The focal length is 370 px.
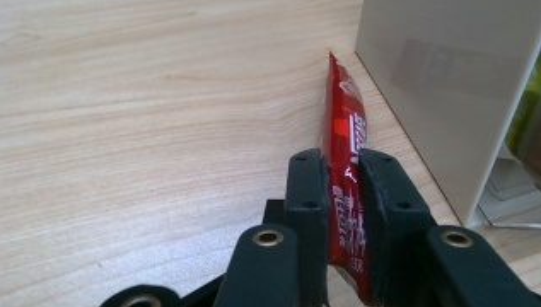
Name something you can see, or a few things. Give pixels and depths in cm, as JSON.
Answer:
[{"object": "box", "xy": [454, 65], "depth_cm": 13.7}, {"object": "red sachet", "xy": [343, 161], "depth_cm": 10.6}]

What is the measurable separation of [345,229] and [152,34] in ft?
0.631

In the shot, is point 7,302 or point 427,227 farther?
point 7,302

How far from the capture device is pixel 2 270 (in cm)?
15.0

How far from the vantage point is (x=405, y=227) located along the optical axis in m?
0.072

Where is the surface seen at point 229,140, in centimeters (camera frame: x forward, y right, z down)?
(18.5, -2.0, -0.6)

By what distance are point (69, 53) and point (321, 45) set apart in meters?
0.147

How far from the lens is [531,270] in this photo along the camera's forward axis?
14.3cm

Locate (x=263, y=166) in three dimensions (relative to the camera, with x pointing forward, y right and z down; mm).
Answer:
(176, -3, 6)

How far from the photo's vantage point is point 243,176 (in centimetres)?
17.3

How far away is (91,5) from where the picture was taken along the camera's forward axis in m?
0.252

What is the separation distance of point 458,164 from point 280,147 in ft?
0.267

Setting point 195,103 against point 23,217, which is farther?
point 195,103

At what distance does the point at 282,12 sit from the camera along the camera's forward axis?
0.248 m

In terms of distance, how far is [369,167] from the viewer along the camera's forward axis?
9.3 centimetres

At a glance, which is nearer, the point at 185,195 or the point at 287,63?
the point at 185,195

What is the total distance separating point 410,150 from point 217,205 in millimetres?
97

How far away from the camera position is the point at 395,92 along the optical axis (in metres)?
0.187
